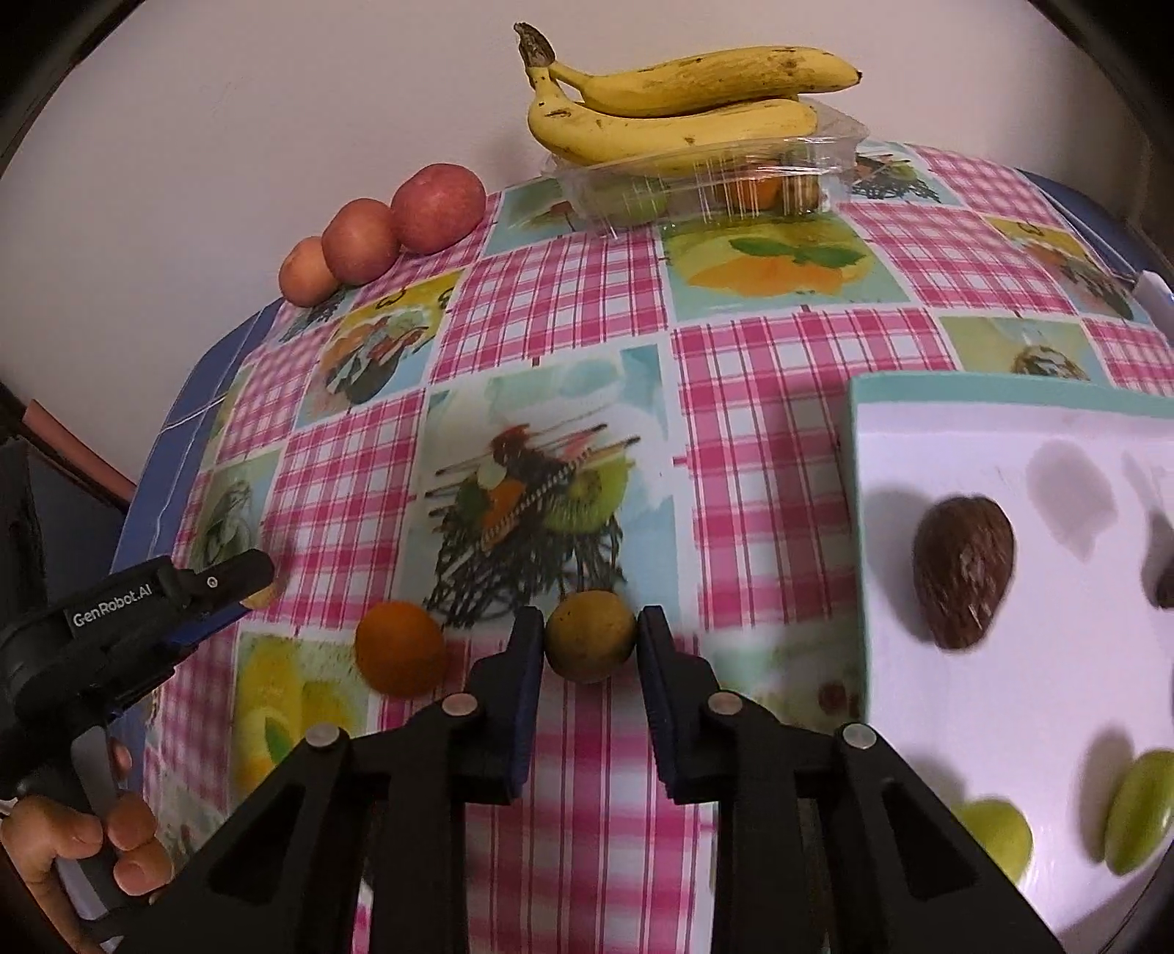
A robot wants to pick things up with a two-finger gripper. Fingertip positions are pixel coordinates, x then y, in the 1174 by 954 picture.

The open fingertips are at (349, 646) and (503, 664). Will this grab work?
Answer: Yes

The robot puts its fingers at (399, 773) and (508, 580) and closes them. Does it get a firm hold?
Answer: No

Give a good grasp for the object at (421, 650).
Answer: [[402, 726], [431, 583]]

